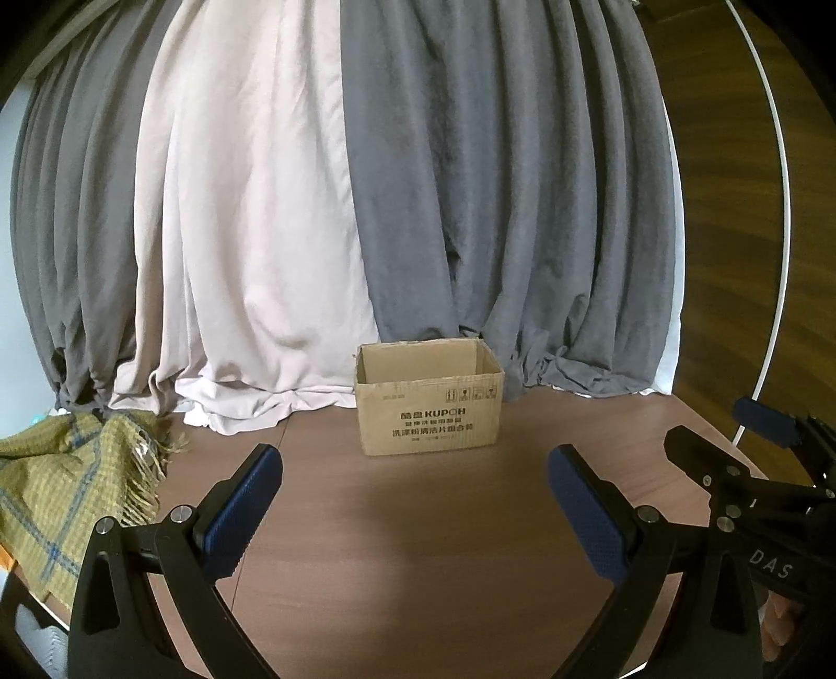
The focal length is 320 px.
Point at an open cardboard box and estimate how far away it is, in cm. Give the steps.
Location: (428, 406)
Edge pixels: (355, 401), (503, 391)
Size in the image = √((503 - 355)² + (401 - 391)²) = 148 px
Physical size ≈ 22.9 cm
Distance = focal length × physical size / size in the image = 320 × 22.9 / 148 = 49.5 cm
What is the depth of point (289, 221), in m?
0.468
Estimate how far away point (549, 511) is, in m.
0.399
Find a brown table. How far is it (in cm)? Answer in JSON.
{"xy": [418, 522], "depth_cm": 40.3}
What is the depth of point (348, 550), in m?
0.360
